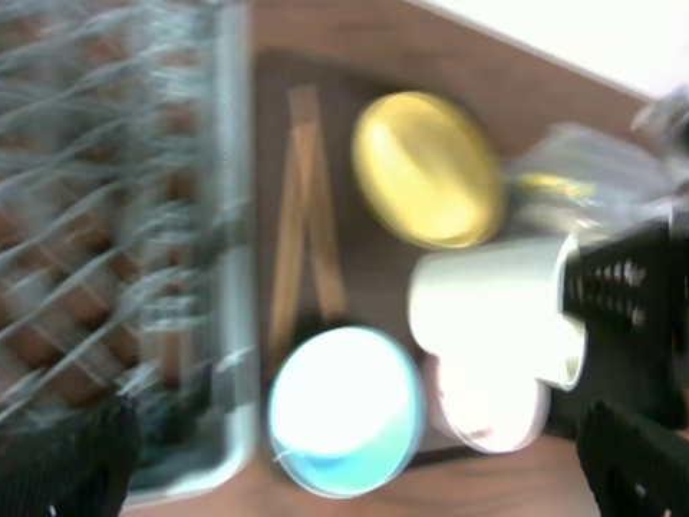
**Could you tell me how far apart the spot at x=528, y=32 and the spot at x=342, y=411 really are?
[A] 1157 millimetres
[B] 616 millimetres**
B

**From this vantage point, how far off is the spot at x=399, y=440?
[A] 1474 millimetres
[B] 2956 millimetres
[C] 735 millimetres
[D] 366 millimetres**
D

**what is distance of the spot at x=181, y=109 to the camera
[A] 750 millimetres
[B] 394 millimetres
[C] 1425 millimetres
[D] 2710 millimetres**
B

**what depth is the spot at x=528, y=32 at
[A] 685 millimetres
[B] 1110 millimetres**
A

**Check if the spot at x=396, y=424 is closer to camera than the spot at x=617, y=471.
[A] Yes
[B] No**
B

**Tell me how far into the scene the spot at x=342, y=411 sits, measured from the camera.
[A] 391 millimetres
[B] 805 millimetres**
A

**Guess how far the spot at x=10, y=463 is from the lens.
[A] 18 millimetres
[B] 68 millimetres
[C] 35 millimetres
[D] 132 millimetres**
B

